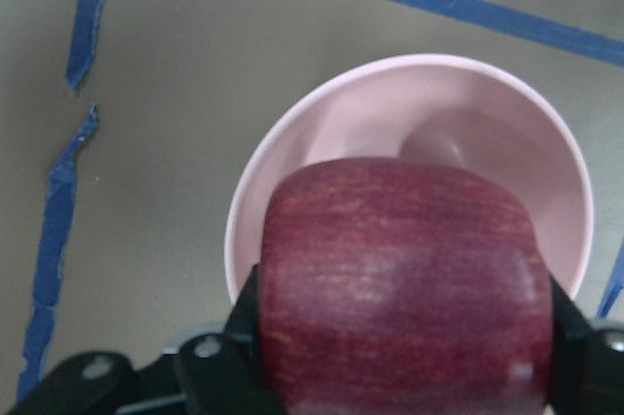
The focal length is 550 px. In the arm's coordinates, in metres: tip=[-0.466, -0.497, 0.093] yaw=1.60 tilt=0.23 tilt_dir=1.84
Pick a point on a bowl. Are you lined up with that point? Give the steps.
Bowl: at (442, 104)
Where the gripper would land: (396, 292)
Offset right in the image: about 0.037 m
Offset up in the image: about 0.050 m
Image right, in the arm's axes = (cos(yaw), sin(yaw)) = (cos(1.60), sin(1.60)) = (-0.029, 1.000)
Image up, in the arm's axes = (-sin(yaw), cos(yaw)) = (-1.000, -0.029)
Move = offset right * image right + offset up * image up = 0.037 * (-0.029, 1.000) + 0.050 * (-1.000, -0.029) = (-0.051, 0.036) m
Goal = tip + move = (-0.466, -0.497) + (-0.051, 0.036) = (-0.517, -0.461) m
Distance to move = sqrt((-0.051)^2 + 0.036^2) = 0.062 m
Lined up (within 0.02 m)? 0.062 >= 0.02, so no
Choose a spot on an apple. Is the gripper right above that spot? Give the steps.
Apple: at (406, 290)
Where the gripper would land: (396, 292)
Offset right in the image: about -0.007 m
Offset up in the image: about 0.014 m
Image right, in the arm's axes = (cos(yaw), sin(yaw)) = (cos(1.60), sin(1.60)) = (-0.029, 1.000)
Image up, in the arm's axes = (-sin(yaw), cos(yaw)) = (-1.000, -0.029)
Move = offset right * image right + offset up * image up = -0.007 * (-0.029, 1.000) + 0.014 * (-1.000, -0.029) = (-0.014, -0.007) m
Goal = tip + move = (-0.466, -0.497) + (-0.014, -0.007) = (-0.480, -0.504) m
Distance to move = sqrt((-0.014)^2 + (-0.007)^2) = 0.016 m
Lined up (within 0.02 m)? 0.016 < 0.02, so yes
